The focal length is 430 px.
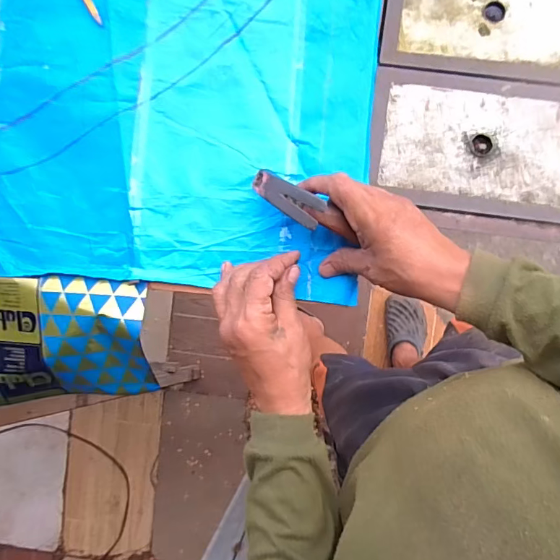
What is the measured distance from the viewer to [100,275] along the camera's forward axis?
46.2 cm

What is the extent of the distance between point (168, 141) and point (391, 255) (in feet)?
0.862

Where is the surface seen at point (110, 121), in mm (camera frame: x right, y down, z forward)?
(-169, -159, 467)

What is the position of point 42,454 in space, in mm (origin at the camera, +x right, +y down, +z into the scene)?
(-763, 577, 1451)

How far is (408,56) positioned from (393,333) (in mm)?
874

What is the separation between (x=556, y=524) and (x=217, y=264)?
0.355 metres

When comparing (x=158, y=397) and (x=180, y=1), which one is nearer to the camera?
(x=180, y=1)

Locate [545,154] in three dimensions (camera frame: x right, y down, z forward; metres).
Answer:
(0.818, -0.381, 1.255)

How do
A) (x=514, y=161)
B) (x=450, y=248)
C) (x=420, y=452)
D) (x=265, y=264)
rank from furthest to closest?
1. (x=514, y=161)
2. (x=265, y=264)
3. (x=450, y=248)
4. (x=420, y=452)

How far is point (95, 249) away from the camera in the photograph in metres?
0.470

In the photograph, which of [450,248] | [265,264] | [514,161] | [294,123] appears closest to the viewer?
[450,248]

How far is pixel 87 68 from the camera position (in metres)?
0.473

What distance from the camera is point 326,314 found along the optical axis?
131.9cm

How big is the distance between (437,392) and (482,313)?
0.098 meters

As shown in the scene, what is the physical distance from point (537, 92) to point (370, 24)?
115.5cm

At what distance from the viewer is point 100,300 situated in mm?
458

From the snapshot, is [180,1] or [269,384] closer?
[269,384]

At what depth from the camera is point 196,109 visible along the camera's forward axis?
46.2cm

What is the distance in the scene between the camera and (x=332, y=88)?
44.2 centimetres

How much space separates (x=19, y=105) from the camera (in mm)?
486

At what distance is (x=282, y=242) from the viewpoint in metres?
0.443

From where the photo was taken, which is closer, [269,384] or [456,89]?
[269,384]

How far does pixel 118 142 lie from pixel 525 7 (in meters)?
1.464
